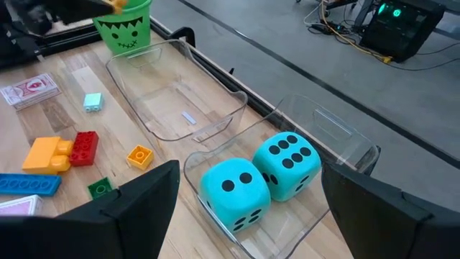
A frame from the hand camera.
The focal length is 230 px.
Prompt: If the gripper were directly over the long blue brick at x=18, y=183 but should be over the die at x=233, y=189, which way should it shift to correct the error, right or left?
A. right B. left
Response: A

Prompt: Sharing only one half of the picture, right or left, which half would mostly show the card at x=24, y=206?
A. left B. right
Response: A

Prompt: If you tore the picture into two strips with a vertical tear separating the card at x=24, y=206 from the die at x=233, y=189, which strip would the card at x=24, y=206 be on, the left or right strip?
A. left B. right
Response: A

